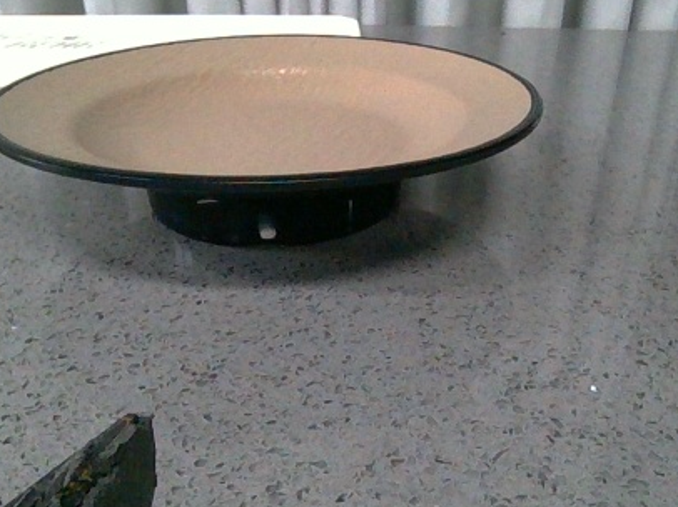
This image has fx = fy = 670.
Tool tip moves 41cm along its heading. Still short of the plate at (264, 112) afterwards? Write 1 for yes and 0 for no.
0
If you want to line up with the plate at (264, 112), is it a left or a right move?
left
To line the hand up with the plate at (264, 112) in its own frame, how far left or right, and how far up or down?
left by 5.6cm, then down by 2.4cm
